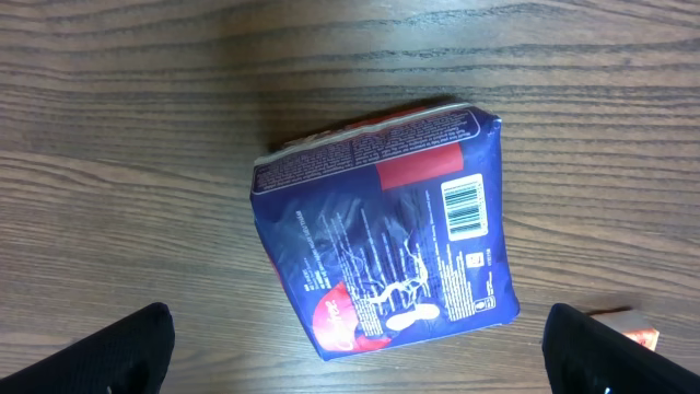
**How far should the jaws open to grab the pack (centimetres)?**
11.5 centimetres.

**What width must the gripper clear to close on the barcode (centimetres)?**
1.9 centimetres.

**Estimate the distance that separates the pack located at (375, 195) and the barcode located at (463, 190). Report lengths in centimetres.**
3.9 centimetres.

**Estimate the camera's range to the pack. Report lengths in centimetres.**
16.0 centimetres.

